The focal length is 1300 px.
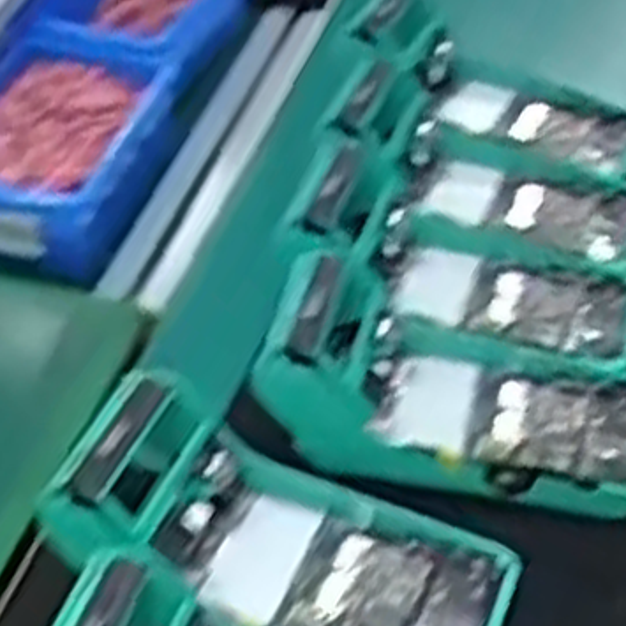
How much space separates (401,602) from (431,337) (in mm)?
142

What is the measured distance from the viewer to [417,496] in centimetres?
53.7

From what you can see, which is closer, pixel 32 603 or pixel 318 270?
pixel 32 603

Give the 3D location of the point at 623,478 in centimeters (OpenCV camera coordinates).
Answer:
(13.1, 7.0, 54.1)

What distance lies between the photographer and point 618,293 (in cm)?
62.9

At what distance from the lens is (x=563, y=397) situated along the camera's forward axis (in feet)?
1.900

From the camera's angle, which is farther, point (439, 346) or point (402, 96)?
point (402, 96)

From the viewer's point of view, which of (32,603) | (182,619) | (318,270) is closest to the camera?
(182,619)

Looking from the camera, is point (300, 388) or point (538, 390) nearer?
point (300, 388)

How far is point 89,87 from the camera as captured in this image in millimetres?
731

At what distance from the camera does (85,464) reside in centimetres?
47.5

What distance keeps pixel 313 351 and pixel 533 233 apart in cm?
19.0

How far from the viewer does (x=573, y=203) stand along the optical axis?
67.9 cm

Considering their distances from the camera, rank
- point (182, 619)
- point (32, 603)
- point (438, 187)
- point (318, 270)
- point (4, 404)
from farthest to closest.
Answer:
1. point (438, 187)
2. point (4, 404)
3. point (318, 270)
4. point (32, 603)
5. point (182, 619)

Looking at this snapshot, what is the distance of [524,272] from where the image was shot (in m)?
0.637

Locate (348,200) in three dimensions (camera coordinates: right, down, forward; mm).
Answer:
(17, -52, 606)

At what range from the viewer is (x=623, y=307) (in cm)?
62.1

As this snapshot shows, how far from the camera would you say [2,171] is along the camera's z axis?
2.191ft

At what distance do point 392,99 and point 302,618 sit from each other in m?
0.281

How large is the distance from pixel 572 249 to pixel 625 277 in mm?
47

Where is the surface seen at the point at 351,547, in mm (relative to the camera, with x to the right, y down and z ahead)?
(15, 93, 514)

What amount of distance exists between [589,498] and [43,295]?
278 millimetres

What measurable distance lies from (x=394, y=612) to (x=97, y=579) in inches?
4.86
